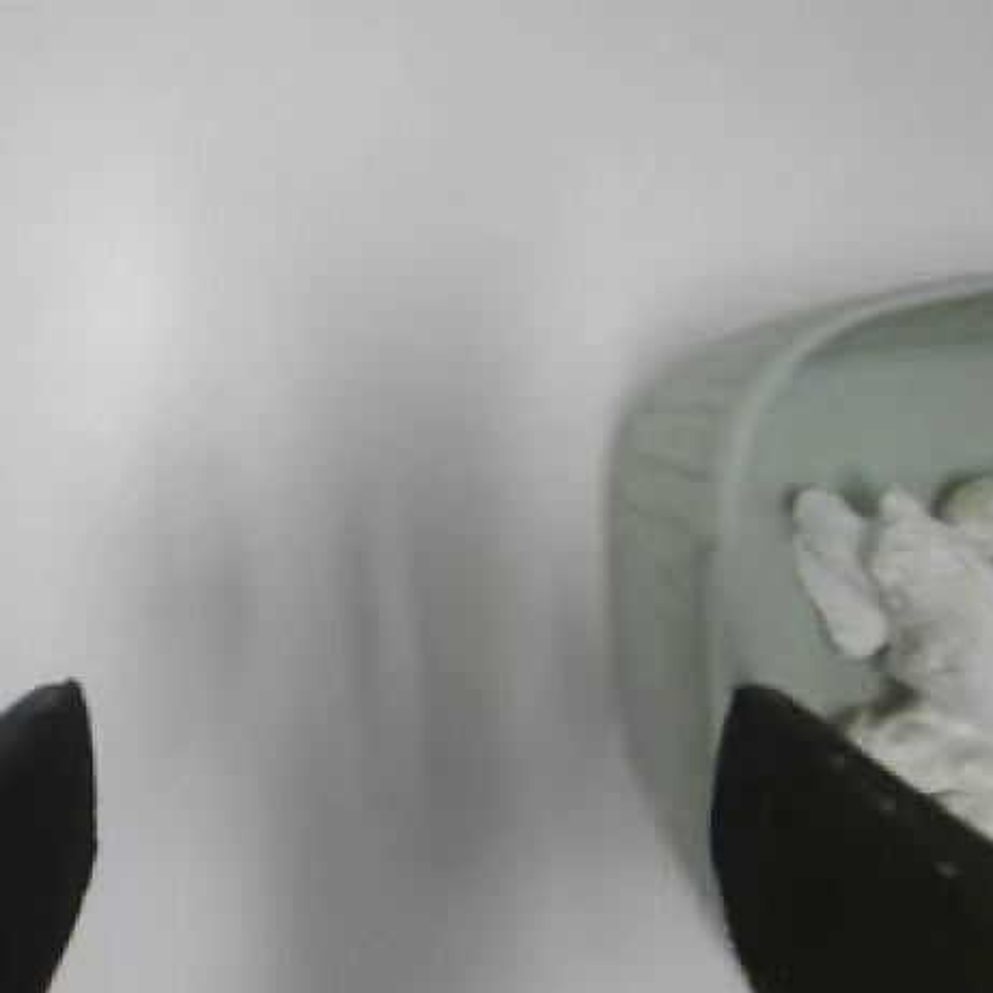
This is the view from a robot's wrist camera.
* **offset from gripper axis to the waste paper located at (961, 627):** 13.6 centimeters right / 5.1 centimeters down.
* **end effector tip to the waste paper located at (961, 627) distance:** 19.2 centimeters.
